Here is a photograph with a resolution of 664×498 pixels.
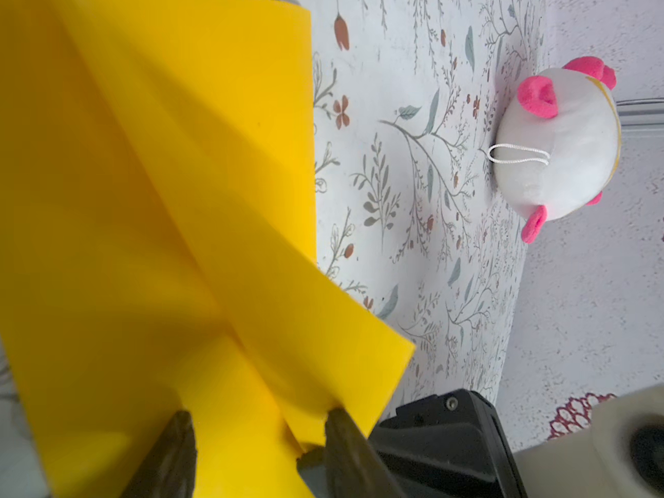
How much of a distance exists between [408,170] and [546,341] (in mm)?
663

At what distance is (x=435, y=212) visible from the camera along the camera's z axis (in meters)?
0.250

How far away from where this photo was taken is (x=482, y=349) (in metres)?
0.493

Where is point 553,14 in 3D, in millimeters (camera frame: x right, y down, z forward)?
(305, -312, 546)

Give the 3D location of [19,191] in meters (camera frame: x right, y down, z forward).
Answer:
(-0.056, -0.010, 0.052)

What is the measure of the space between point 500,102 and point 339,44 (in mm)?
284

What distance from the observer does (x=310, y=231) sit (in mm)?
128

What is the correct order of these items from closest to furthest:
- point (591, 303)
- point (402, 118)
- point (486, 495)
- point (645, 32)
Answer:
1. point (486, 495)
2. point (402, 118)
3. point (645, 32)
4. point (591, 303)

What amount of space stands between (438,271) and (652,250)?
608 mm

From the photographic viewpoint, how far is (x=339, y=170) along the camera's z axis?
14.1 cm

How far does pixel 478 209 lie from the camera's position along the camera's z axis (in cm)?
35.2

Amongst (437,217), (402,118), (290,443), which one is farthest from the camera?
(437,217)

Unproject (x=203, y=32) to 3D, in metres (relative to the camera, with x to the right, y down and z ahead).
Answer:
(-0.031, -0.049, 0.077)

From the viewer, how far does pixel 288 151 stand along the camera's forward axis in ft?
0.353

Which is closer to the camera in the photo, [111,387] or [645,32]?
[111,387]

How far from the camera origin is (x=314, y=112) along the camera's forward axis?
0.399 feet

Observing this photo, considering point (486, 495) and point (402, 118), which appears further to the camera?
point (402, 118)

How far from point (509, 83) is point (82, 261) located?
16.48 inches

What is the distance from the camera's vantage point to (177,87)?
0.242 ft

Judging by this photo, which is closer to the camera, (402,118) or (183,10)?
(183,10)

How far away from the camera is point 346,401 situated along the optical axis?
0.339 feet

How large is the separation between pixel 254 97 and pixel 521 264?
0.700m

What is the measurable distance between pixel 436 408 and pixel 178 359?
14.9 cm
